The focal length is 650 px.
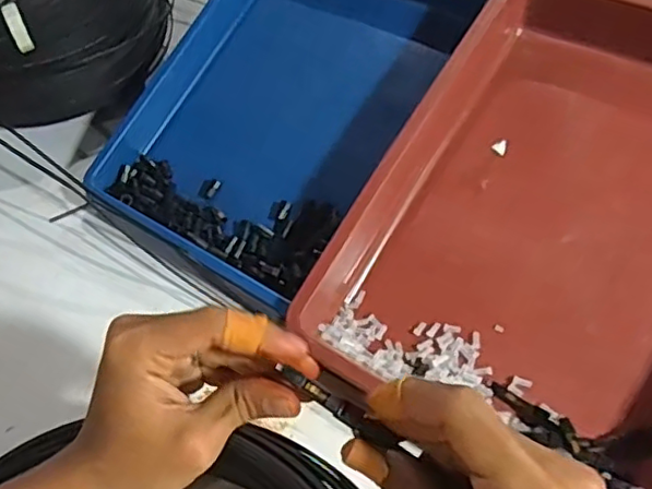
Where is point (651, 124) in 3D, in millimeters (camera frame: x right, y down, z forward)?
(230, -86, 543)

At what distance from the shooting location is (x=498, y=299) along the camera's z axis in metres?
0.518

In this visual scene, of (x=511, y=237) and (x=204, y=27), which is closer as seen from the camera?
(x=511, y=237)

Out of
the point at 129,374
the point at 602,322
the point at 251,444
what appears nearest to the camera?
the point at 129,374

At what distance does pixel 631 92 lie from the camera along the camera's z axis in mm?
551

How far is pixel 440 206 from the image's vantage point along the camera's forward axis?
545mm

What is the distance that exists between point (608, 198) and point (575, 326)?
10.2 cm

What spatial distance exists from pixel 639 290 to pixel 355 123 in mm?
246

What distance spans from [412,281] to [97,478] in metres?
0.303

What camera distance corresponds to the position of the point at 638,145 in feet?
1.775

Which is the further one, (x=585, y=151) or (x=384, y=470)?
(x=585, y=151)

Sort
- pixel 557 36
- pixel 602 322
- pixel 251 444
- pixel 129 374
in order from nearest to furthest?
1. pixel 129 374
2. pixel 251 444
3. pixel 602 322
4. pixel 557 36

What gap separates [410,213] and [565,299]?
12.6 centimetres

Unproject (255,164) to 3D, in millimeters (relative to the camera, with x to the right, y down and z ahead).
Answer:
(-65, -70, 580)

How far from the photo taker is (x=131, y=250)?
558mm

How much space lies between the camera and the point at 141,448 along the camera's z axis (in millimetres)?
286

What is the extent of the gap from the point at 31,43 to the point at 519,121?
1.370 feet

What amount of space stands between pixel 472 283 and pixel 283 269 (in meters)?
0.143

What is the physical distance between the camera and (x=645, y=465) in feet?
1.512

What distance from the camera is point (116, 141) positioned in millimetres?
563

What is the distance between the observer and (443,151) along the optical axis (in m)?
0.556

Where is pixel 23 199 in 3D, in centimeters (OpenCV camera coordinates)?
(-28.0, -4.3, 56.8)
